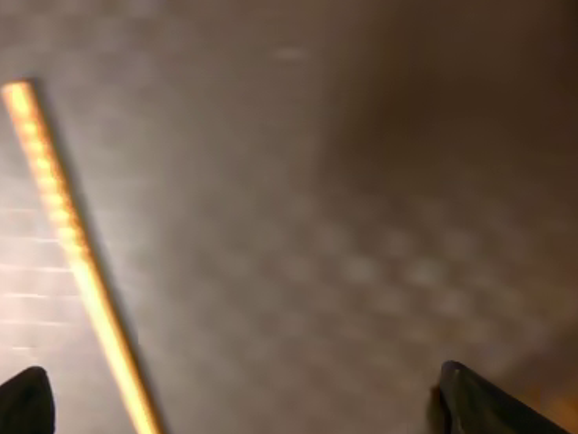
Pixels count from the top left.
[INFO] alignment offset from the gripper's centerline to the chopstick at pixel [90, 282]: left 61 mm and down 40 mm
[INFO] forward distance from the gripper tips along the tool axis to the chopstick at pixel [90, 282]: 111 mm
